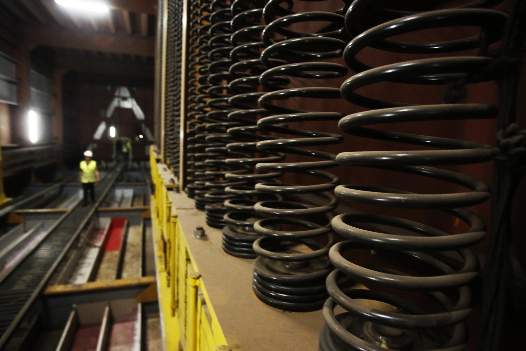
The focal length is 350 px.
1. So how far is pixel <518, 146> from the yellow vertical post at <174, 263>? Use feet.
7.1
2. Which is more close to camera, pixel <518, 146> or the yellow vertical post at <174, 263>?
pixel <518, 146>
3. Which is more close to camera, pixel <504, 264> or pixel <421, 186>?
pixel <504, 264>
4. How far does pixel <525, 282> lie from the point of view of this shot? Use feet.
4.3
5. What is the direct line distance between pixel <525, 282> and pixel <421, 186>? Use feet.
1.8
